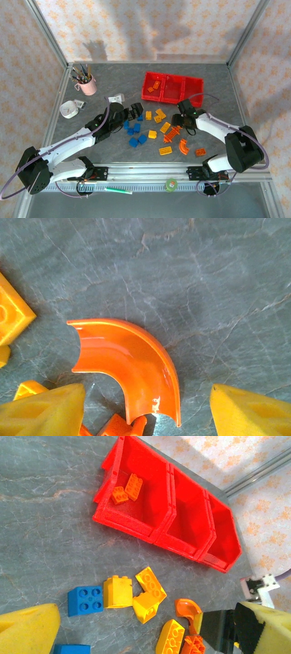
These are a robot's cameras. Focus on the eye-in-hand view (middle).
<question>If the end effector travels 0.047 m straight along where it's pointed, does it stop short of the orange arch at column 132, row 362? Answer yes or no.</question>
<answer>No.</answer>
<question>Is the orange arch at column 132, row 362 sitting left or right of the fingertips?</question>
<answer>left</answer>
